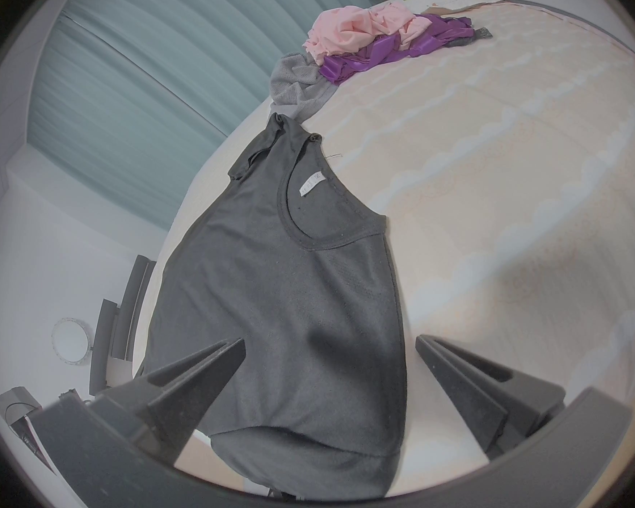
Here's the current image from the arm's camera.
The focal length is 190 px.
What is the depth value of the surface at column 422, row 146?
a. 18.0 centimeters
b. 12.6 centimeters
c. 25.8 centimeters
b
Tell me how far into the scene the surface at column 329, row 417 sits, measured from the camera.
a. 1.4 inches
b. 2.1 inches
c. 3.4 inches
c
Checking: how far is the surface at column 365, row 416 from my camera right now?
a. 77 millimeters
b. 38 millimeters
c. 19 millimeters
a
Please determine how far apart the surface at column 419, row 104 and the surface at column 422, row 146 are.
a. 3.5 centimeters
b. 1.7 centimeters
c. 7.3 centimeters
c
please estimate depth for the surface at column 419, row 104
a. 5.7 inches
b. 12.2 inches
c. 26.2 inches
a
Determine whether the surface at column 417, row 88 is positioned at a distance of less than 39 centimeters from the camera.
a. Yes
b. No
a
